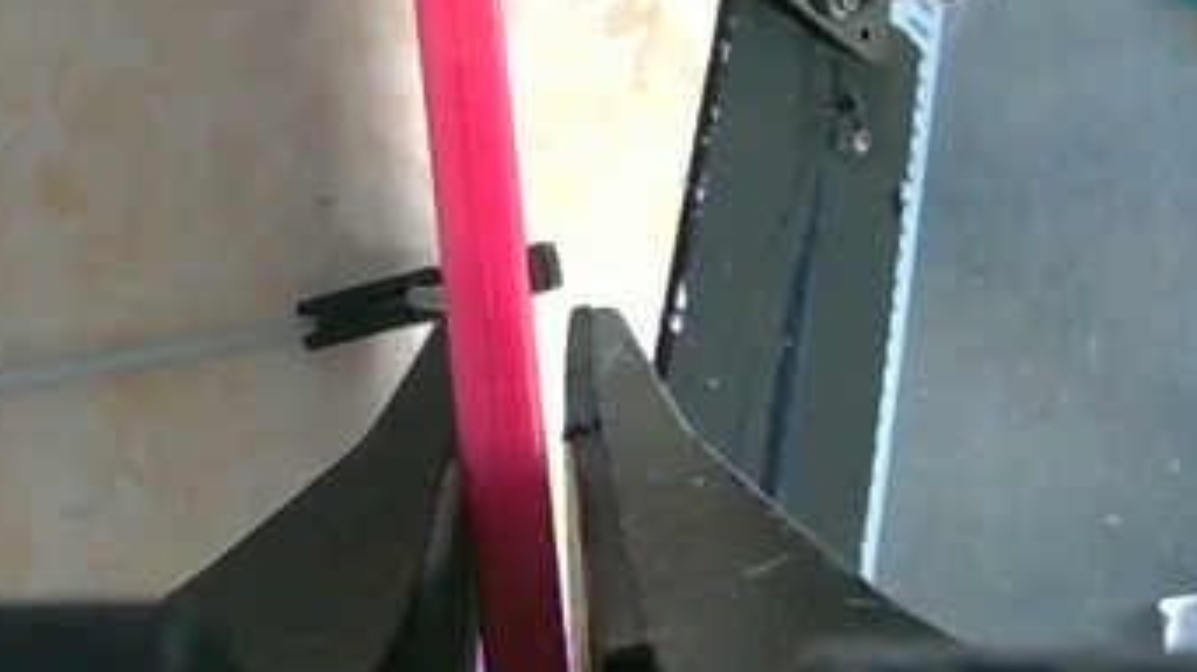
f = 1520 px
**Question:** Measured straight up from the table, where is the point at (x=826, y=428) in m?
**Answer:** 0.00 meters

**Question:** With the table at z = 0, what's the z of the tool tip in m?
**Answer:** 0.21 meters

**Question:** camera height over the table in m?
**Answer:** 0.32 meters

